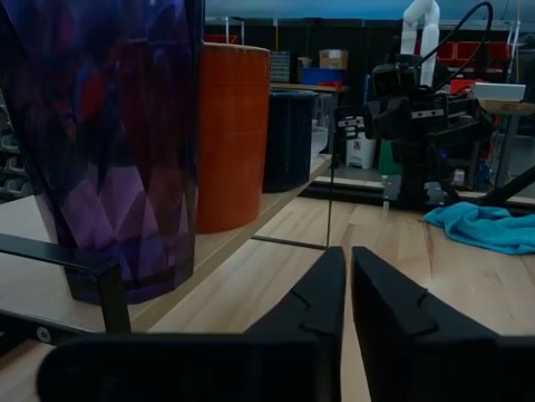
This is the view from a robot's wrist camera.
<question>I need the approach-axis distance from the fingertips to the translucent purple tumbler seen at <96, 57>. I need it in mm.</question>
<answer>38 mm</answer>
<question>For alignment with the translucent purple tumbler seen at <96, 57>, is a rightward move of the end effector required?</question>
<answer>No</answer>
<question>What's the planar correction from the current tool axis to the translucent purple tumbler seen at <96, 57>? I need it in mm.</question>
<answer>Left: 88 mm, then up: 61 mm</answer>
